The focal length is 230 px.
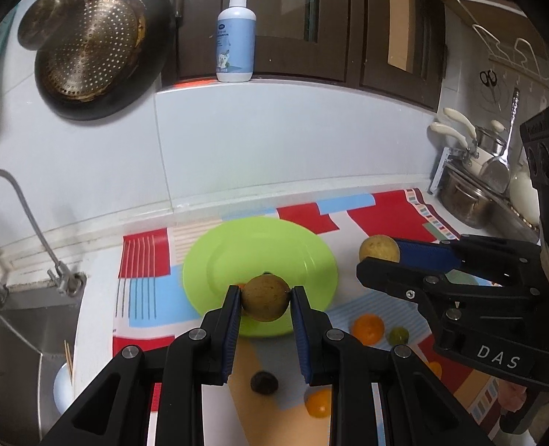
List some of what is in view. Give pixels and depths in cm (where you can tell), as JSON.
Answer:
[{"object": "green plate", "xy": [232, 250], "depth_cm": 34.5}, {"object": "colourful mat", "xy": [390, 210], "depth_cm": 47.8}, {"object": "faucet", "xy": [30, 216]}, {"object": "dark fruit", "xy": [264, 383], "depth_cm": 17.7}, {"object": "sink", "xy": [22, 327]}, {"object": "round brown fruit", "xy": [266, 304], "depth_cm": 10.6}]

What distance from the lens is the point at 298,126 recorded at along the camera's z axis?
0.365 meters

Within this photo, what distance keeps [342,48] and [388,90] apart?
169 millimetres

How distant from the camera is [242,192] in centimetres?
40.4

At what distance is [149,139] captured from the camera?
287mm

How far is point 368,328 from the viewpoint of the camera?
8.65 inches

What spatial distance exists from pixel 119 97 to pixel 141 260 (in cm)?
24.9

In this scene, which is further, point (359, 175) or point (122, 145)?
point (359, 175)

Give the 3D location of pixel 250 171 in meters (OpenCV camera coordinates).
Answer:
(-0.042, -0.089, 0.386)

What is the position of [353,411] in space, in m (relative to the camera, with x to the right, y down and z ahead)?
(0.022, 0.050, 0.042)

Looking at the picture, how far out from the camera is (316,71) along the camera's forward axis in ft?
1.218

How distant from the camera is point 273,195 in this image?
0.420 metres

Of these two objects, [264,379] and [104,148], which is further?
[104,148]

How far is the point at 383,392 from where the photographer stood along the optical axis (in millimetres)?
55

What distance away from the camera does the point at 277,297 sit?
0.108 metres

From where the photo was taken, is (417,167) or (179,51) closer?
(179,51)

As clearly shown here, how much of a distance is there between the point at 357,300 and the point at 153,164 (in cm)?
36.8

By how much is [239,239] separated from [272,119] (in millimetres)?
204
